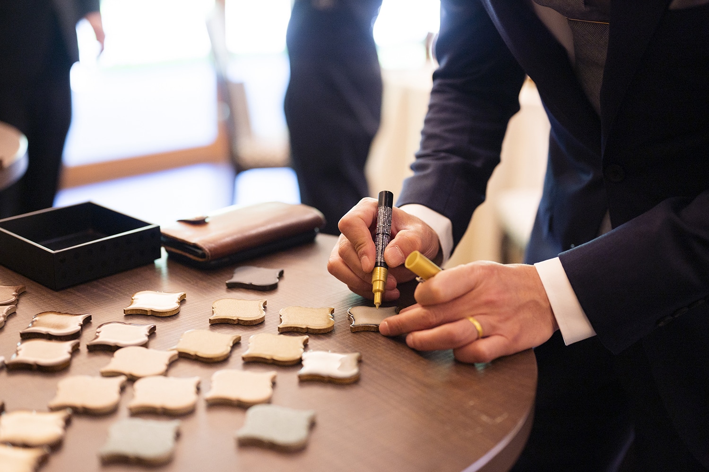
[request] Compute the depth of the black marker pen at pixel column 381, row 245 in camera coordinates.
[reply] 36.2 in
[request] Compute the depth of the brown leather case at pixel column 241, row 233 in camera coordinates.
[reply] 40.1 in
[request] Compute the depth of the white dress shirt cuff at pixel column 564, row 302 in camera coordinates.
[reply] 33.8 in
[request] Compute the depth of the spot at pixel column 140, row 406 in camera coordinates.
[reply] 29.4 in
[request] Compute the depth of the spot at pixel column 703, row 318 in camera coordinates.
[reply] 36.5 in
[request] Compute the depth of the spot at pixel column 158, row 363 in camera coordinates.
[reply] 31.5 in
